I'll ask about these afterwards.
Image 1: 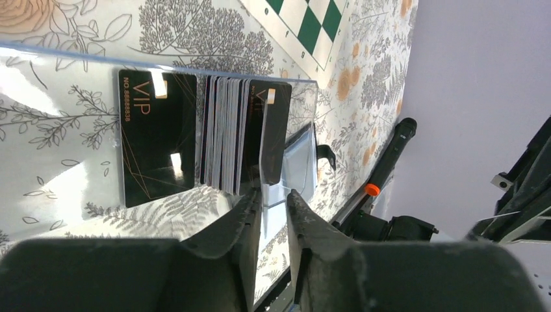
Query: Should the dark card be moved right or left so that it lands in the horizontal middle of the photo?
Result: Right.
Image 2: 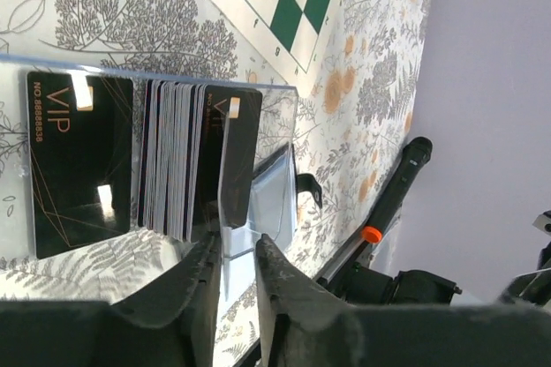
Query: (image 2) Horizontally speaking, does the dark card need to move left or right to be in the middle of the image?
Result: Right.
